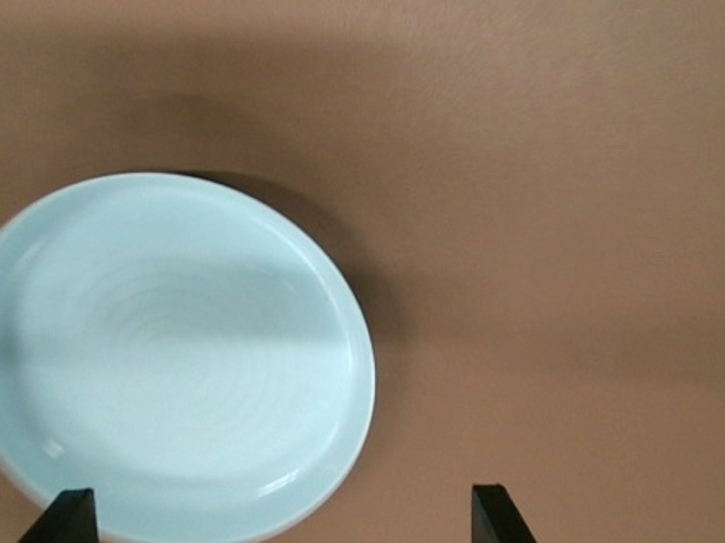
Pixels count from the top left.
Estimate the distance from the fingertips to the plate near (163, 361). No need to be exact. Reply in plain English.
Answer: From the fingertips, the distance to the plate comes to 140mm.
